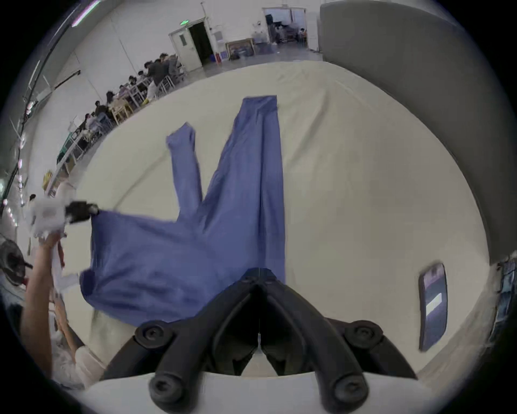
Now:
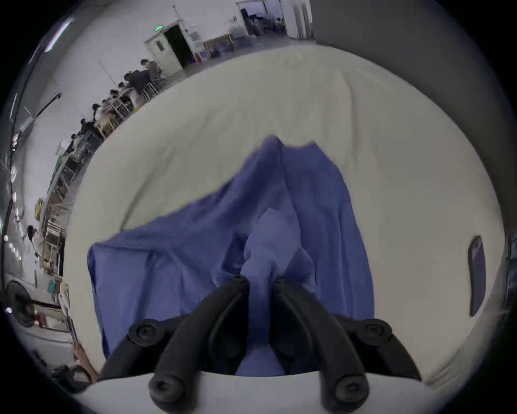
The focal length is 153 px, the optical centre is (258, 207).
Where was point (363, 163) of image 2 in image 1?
[297, 178]
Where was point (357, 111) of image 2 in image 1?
[316, 132]
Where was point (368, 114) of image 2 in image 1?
[327, 134]
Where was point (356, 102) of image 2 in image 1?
[321, 123]
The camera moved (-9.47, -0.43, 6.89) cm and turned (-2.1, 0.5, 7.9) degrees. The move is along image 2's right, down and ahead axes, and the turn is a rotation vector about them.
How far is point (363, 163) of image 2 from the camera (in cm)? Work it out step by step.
In image 1: (297, 178)
Lens distortion: too large to triangulate
Estimated depth ≈ 18.0 cm
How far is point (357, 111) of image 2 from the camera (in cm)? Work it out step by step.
In image 1: (316, 132)
Lens distortion: too large to triangulate
Estimated depth ≈ 22.6 cm
